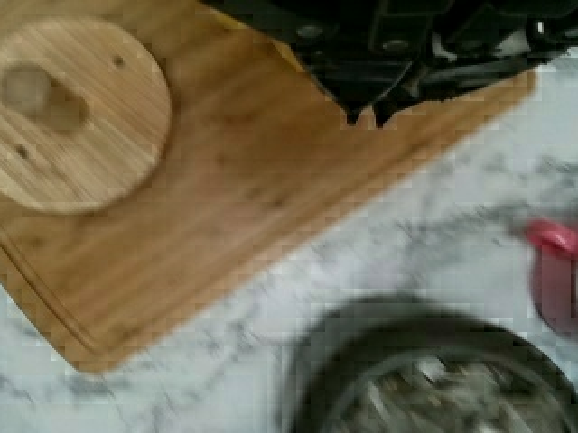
> So how far away from us is the surface at (223, 105) in this picture? Tell me briefly.
Depth: 41.1 centimeters.
> If I'm looking through this camera, how far away is the surface at (577, 367)? Tell me briefly.
I'd say 42.5 centimeters.
> How far back from the lens is the surface at (569, 179)? Tell me briefly.
The surface at (569, 179) sits about 43.0 centimeters away.
> Which is the far one, the surface at (566, 291) or the surface at (535, 192)? Tell me briefly.
That's the surface at (535, 192).
> Work out which of the surface at (192, 269) and the surface at (351, 374) is closer to the camera. Tell me briefly.
I'd say the surface at (351, 374).
